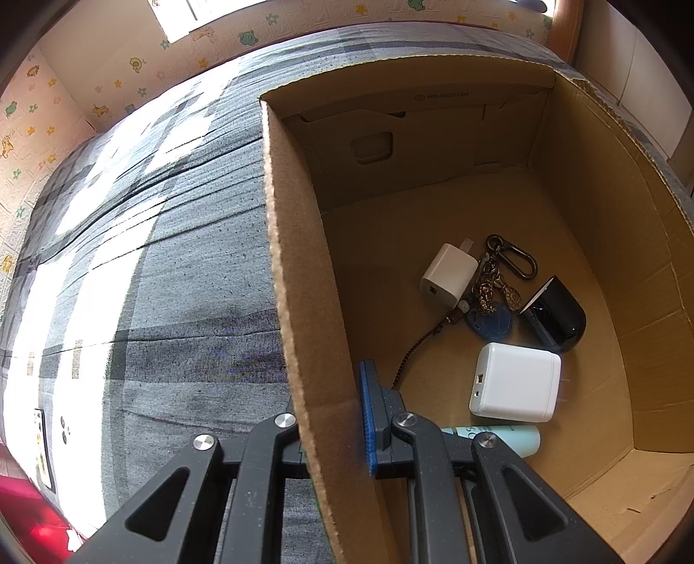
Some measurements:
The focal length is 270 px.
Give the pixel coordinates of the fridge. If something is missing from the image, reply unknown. unknown
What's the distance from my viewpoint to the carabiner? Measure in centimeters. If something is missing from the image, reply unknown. about 16.9 cm
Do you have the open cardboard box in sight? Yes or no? yes
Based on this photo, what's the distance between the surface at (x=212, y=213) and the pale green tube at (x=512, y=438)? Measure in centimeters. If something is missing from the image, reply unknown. about 31.7 cm
